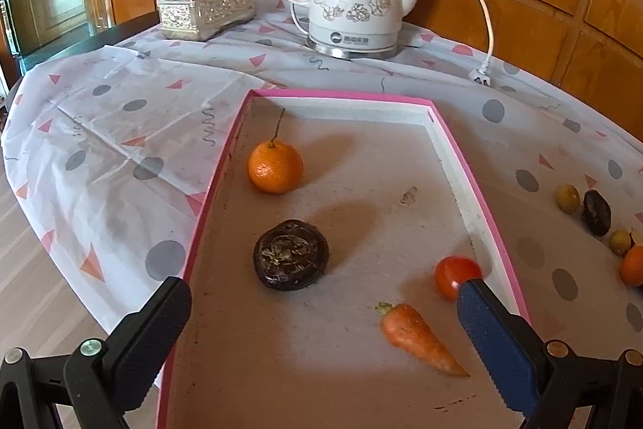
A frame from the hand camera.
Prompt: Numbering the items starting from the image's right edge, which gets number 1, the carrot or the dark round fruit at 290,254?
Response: the carrot

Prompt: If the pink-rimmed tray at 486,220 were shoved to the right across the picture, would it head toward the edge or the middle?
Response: the edge

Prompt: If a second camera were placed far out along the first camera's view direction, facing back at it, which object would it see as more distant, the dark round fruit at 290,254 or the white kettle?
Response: the dark round fruit

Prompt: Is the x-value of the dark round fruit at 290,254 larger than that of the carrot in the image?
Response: no

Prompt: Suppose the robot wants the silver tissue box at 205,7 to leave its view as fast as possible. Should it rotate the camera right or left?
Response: right

